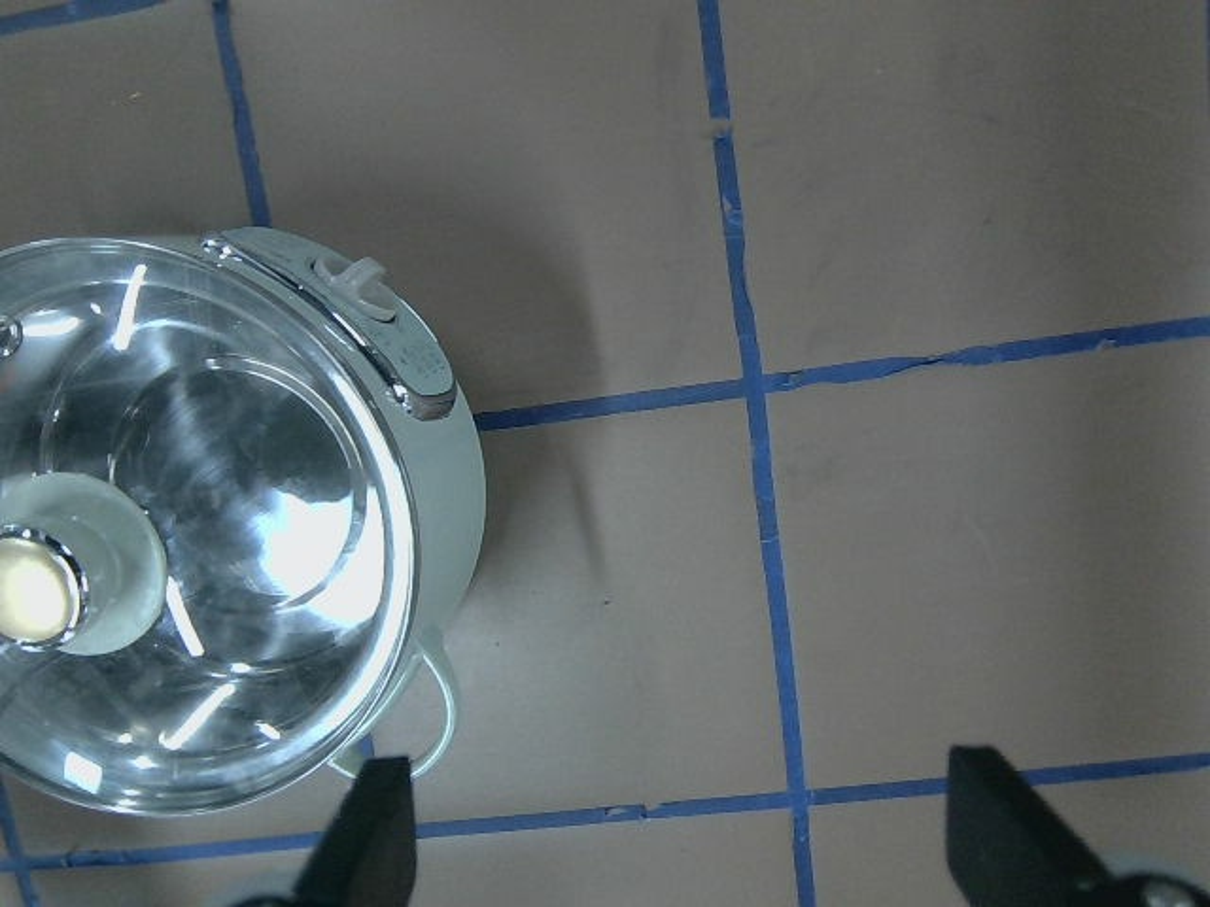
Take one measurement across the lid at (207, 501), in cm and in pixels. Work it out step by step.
True size ≈ 22.6 cm
Endpoints: (207, 263), (207, 807)
Size in pixels = 807 − 263 = 544 px
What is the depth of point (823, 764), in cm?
48.8
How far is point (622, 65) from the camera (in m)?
0.427
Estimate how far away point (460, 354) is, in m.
0.460
